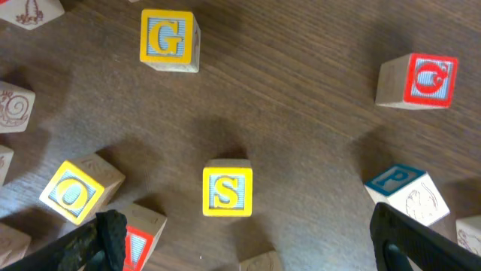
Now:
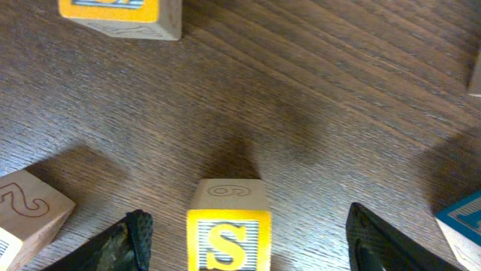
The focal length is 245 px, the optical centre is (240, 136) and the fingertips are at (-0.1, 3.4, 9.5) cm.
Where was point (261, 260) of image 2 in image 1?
[246, 201]
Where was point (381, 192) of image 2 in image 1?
[328, 168]
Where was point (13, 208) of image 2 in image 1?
[95, 172]
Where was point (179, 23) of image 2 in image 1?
[198, 62]
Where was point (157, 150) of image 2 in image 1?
[181, 140]
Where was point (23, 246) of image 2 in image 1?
[103, 193]
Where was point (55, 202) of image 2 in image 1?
[115, 174]
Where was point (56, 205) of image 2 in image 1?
[116, 175]
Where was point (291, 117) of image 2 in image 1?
[266, 119]
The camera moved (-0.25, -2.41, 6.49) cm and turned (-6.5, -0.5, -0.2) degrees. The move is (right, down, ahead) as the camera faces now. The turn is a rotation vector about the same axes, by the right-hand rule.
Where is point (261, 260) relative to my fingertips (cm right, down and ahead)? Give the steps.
Match in image 1: (246, 201)
Lens distortion: small
With the camera's turn undone = (246, 201) rotated by (6.5, 0.5, 0.2) degrees = (248, 172)
Shift in y = 172 - 260 = -88 px
Pixels from centre = 172 - 136 = 36 px
Depth = (focal length * move down - pixels from centre * move ahead) / shift = (245 * (-2.41) - 36 * 6.49) / (-88) = (-590.45 - 233.64) / (-88) = -824.09 / (-88) = 9.4 cm
Right of the camera = (x - centre x) * depth / focal length = (261 - 240) * 9.4 / 245 = 0.8 cm
Down from the camera = (y - centre y) * depth / focal length = (260 - 136) * 9.4 / 245 = 4.8 cm
From the fingertips = (right, down, depth) - fingertips = (0.8, 4.8, 9.4) - (-0.1, 3.4, 9.5) = (0.9, 1.4, -0.1) cm
If I closed now, would that point be between the fingertips? maybe
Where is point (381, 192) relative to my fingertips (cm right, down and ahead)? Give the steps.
Match in image 1: (328, 168)
Lens distortion: small
With the camera's turn undone = (328, 168) rotated by (6.5, 0.5, 0.2) degrees = (330, 140)
Shift in y = 140 - 192 = -52 px
Pixels from centre = 140 - 136 = 4 px
Depth = (focal length * move down - pixels from centre * move ahead) / shift = (245 * (-2.41) - 4 * 6.49) / (-52) = (-590.45 - 25.96) / (-52) = -616.41 / (-52) = 11.9 cm
Right of the camera = (x - centre x) * depth / focal length = (381 - 240) * 11.9 / 245 = 6.8 cm
Down from the camera = (y - centre y) * depth / focal length = (192 - 136) * 11.9 / 245 = 2.7 cm
From the fingertips = (right, down, depth) - fingertips = (6.8, 2.7, 11.9) - (-0.1, 3.4, 9.5) = (6.9, -0.7, 2.4) cm
If I closed now, would that point be between the fingertips? no
